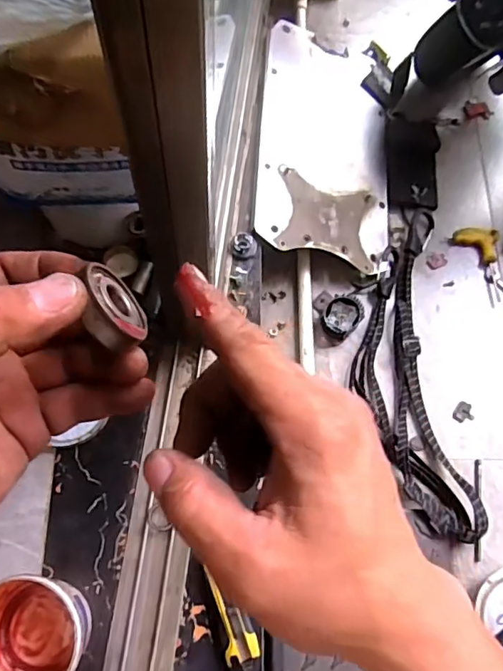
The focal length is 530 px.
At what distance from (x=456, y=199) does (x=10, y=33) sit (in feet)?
2.463

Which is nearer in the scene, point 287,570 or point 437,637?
point 287,570

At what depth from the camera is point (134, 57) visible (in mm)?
311

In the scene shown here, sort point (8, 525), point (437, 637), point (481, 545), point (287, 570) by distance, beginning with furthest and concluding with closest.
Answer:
point (481, 545), point (8, 525), point (437, 637), point (287, 570)

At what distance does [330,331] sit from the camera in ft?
2.673

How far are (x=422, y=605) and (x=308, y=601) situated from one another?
0.169 ft

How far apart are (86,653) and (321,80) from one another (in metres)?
0.922

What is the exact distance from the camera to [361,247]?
2.784 ft

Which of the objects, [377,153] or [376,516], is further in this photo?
[377,153]

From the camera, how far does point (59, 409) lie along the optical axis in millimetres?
251

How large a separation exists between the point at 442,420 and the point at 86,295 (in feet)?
2.275

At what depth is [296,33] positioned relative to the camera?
948mm

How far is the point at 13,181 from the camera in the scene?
1.829 ft

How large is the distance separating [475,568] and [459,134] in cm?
71.9

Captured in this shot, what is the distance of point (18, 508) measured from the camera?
2.055 feet

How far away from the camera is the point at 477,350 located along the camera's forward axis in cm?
83.9

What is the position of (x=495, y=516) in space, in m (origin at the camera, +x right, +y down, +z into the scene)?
(0.336, 0.250, 0.743)

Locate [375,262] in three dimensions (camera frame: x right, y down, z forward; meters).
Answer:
(0.191, -0.111, 0.853)

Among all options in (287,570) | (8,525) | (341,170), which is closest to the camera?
(287,570)

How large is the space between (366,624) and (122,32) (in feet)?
1.014

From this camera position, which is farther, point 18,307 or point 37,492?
point 37,492

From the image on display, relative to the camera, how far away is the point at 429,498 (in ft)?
2.363

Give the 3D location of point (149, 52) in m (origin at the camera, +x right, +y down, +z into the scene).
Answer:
(-0.057, -0.157, 0.306)
